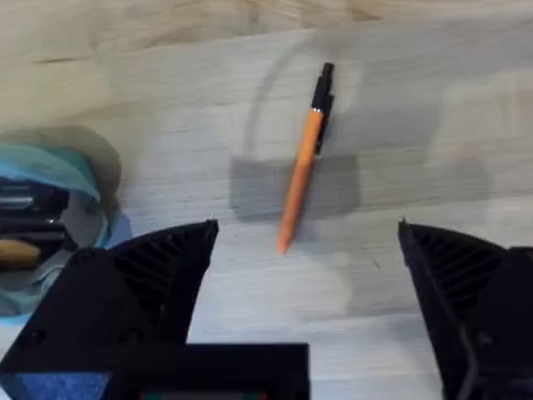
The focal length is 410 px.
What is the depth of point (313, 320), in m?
0.34
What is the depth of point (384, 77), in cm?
28.9
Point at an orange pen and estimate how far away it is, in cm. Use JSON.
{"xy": [314, 129], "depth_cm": 29.0}
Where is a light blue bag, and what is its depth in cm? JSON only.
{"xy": [3, 295], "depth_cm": 27.0}
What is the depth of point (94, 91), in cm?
30.1
